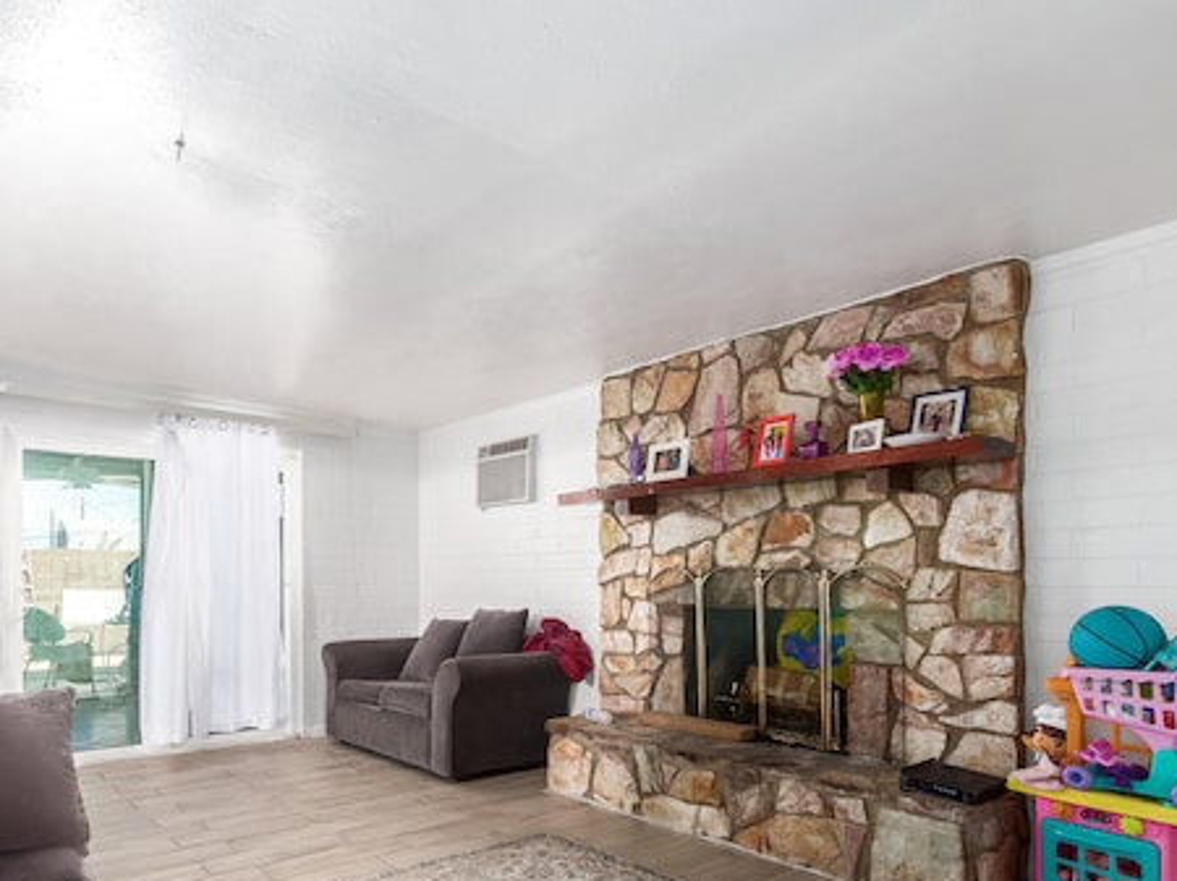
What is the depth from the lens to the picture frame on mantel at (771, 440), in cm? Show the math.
Opposite edges: (773, 414), (773, 465)
Real size across the line of sight: about 22.9 cm
Size in pixels = 465 - 414 = 51 px
Focal length: about 810 px
Distance from the camera = focal length * real size / size in pixels = 810 * 22.9 / 51 = 363.7 cm
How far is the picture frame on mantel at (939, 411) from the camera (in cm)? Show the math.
Opposite edges: (910, 410), (968, 410)
Real size across the line of sight: about 22.1 cm
Size in pixels = 968 - 910 = 58 px
Distance from the camera = focal length * real size / size in pixels = 810 * 22.1 / 58 = 308.6 cm
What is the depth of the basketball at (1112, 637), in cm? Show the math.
Opposite edges: (1067, 637), (1168, 640)
Real size across the line of sight: about 30.7 cm
Size in pixels = sqrt((1168 - 1067)^2 + (640 - 637)^2) = 101 px
Distance from the camera = focal length * real size / size in pixels = 810 * 30.7 / 101 = 246.2 cm
